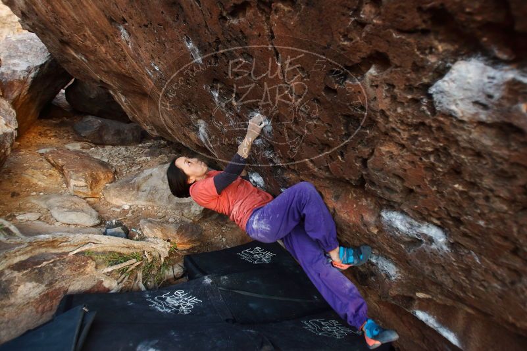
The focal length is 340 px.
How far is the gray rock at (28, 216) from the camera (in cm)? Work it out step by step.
Endpoints: (15, 216), (40, 216)
Actual size ≈ 23.6 cm
Size in the image = 40 - 15 = 25 px
Distance = focal length · actual size / size in the image = 340 · 23.6 / 25 = 321.0 cm
